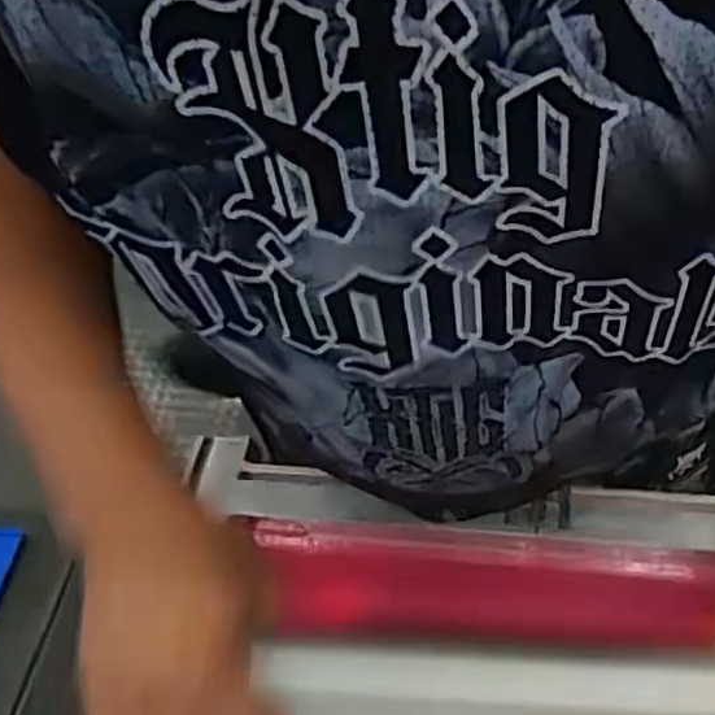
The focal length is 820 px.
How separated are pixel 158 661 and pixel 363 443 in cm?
13.1

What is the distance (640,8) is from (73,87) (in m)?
0.150

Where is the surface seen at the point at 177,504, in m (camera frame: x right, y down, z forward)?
(-0.080, 0.070, 0.398)

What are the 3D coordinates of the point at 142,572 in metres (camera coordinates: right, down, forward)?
(-0.093, 0.097, 0.381)

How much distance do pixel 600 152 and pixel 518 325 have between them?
9.0 cm

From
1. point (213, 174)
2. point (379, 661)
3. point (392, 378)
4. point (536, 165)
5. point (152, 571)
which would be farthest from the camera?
point (379, 661)

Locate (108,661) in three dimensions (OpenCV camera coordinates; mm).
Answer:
(-109, 137, 381)

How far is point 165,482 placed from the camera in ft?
1.312

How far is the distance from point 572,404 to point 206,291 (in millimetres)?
155

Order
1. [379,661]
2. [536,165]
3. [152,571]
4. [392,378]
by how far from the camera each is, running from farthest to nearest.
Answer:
1. [379,661]
2. [152,571]
3. [392,378]
4. [536,165]

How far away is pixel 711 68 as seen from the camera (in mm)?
201

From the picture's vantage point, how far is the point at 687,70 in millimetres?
203

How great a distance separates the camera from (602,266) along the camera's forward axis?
270 millimetres

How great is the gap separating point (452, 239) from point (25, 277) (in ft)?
0.702

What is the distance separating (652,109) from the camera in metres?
0.213

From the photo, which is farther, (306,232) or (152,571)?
(152,571)

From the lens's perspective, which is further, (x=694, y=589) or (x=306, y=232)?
(x=694, y=589)

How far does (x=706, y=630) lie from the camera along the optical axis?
1.689 feet

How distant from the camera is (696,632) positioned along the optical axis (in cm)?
51.8

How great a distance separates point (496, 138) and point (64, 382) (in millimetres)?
242

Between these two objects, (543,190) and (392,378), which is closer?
(543,190)

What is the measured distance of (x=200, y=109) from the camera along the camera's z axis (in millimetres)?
248

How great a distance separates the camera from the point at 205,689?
1.185 ft
